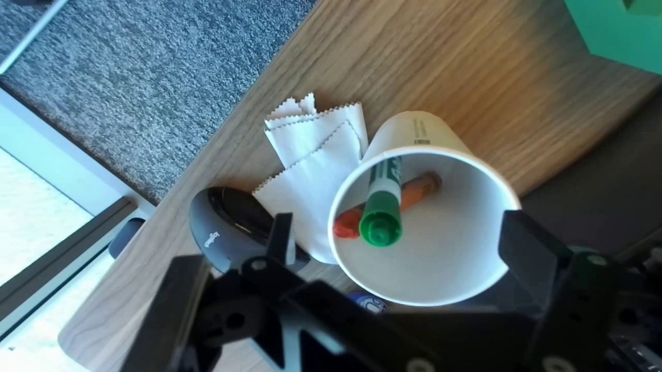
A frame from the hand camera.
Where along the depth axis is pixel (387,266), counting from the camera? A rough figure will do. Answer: Somewhere near 20 centimetres.
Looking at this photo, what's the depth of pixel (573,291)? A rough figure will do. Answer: Looks like 9 centimetres.
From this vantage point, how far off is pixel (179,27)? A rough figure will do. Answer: It's roughly 101 centimetres from the lens.
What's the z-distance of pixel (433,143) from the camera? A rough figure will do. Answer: Approximately 16 centimetres.
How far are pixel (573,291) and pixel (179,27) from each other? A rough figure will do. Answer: That's roughly 112 centimetres.
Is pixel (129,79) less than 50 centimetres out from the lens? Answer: nope
